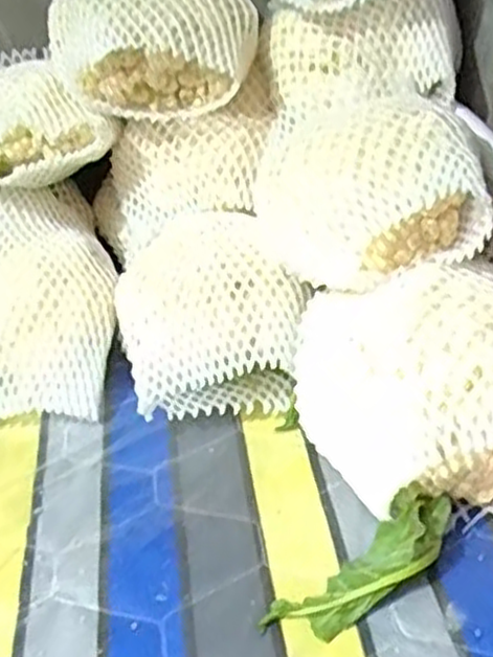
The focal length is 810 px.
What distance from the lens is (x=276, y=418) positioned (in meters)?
0.693

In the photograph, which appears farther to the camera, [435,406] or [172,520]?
[172,520]

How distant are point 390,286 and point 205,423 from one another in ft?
0.651

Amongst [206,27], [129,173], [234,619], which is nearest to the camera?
[234,619]

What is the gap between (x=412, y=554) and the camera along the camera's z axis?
0.548m

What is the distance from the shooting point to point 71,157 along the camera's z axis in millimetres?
744

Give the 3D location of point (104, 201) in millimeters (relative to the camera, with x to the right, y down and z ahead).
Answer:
(-159, -142, 895)

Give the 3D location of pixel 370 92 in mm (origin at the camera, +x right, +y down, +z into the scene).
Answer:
(109, -209, 717)

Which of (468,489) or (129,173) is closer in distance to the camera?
(468,489)

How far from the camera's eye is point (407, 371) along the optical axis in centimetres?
56.3

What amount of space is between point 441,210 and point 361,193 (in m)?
0.067

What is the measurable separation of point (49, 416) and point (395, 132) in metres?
0.372

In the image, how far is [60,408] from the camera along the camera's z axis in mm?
700

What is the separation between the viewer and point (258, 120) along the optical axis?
2.518 feet

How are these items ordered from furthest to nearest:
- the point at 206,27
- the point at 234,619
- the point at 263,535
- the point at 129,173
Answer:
the point at 129,173 → the point at 206,27 → the point at 263,535 → the point at 234,619

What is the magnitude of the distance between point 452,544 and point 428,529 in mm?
28

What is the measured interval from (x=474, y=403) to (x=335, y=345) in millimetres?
112

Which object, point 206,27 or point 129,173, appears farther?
point 129,173

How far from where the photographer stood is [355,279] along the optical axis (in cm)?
61.6

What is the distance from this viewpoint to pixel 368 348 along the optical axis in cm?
57.9

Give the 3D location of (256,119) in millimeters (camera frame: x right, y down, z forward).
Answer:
(10, -202, 781)

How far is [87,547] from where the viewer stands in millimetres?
598

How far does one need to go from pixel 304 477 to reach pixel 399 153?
10.21 inches
